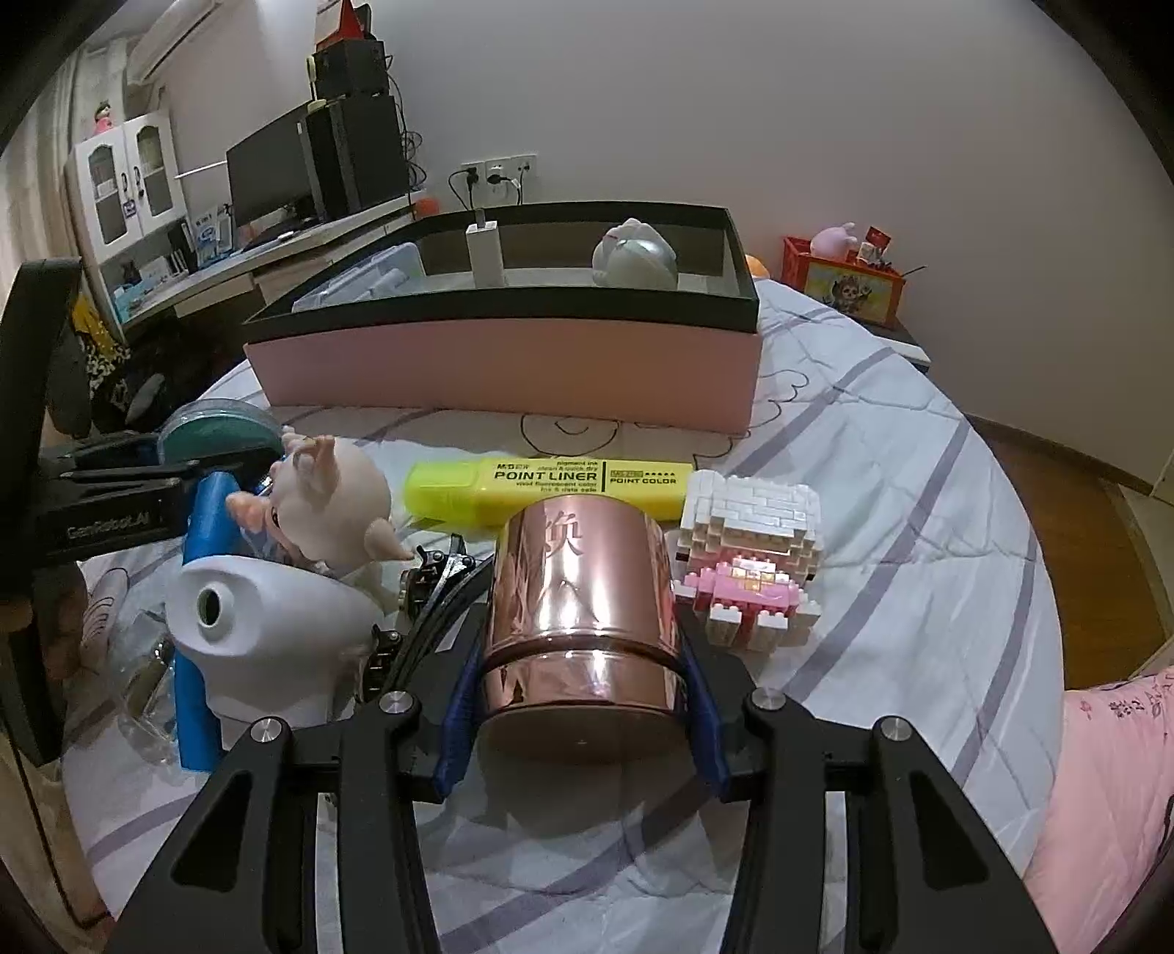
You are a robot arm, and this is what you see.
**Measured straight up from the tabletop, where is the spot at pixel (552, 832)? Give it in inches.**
It's 0.0 inches up.

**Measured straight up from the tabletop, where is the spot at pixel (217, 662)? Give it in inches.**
Its height is 1.5 inches.

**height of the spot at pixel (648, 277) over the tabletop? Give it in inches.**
It's 1.1 inches up.

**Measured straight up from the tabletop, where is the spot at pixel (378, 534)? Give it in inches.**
Its height is 1.0 inches.

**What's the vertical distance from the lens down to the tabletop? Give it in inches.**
The camera is at 4.3 inches.

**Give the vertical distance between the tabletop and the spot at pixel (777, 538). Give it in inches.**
It's 0.8 inches up.

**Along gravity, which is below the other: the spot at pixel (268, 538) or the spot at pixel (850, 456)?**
The spot at pixel (850, 456) is lower.

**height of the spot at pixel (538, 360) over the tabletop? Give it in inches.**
Its height is 1.0 inches.

